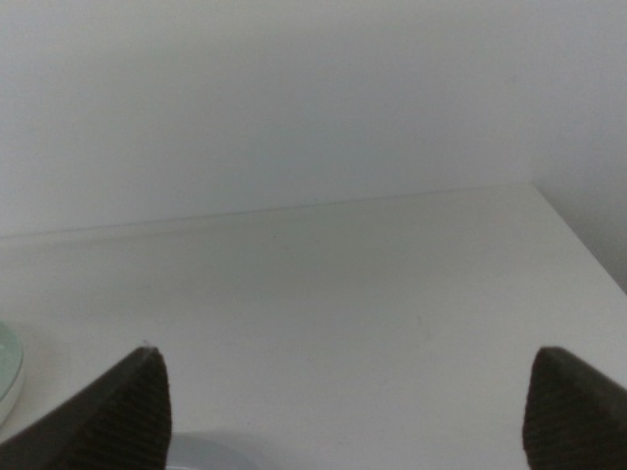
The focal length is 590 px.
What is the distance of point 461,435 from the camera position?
1.106ft

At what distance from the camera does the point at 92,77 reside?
0.577 meters

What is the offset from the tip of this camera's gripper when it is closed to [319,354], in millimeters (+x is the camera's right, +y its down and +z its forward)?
(-2, 52, 298)

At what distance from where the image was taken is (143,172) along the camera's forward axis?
2.044 feet

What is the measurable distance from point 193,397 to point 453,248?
270mm

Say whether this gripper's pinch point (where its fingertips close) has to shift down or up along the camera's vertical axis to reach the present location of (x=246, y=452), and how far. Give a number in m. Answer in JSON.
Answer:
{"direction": "down", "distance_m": 0.092}

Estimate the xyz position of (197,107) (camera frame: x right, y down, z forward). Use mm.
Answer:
(-116, -128, 594)

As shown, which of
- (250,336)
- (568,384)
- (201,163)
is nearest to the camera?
(568,384)

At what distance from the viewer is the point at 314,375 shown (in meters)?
0.396

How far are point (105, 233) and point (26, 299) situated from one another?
0.437 ft

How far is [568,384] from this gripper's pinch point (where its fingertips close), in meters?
0.042

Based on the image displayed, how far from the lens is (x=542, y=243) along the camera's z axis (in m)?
0.530

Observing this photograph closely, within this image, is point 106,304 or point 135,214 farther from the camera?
point 135,214

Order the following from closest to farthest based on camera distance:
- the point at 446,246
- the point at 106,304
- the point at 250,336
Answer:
1. the point at 250,336
2. the point at 106,304
3. the point at 446,246

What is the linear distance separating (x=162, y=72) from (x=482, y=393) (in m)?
0.417

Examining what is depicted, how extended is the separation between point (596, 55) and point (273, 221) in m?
0.359

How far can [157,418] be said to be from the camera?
110 mm

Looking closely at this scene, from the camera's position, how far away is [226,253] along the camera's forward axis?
1.871 ft

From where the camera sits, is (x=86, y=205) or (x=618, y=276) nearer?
(x=86, y=205)

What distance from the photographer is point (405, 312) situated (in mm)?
452

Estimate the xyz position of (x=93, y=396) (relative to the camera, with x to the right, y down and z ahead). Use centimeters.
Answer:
(-3.5, 2.6, 9.4)

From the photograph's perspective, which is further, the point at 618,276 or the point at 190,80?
the point at 618,276

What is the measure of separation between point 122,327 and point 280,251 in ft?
0.537

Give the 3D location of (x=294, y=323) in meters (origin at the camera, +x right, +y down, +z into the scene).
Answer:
(-0.015, 0.068, 0.453)

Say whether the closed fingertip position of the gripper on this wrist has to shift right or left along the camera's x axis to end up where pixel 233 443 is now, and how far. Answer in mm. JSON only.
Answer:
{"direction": "left", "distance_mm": 53}

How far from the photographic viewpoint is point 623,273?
689 millimetres

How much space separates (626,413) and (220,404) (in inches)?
12.53
